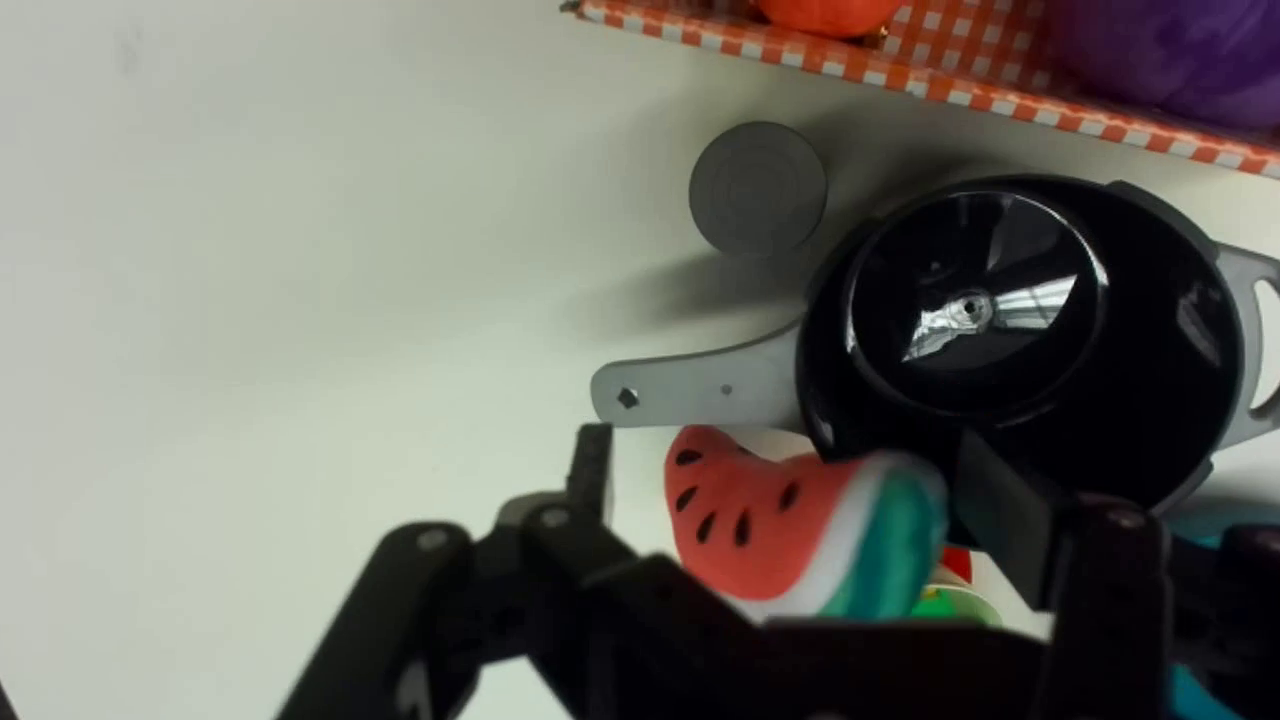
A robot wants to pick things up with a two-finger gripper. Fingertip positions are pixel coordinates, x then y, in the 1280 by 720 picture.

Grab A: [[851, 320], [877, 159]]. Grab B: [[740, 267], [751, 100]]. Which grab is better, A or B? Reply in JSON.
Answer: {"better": "B", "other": "slips"}

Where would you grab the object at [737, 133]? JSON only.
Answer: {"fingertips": [[753, 266], [769, 102]]}

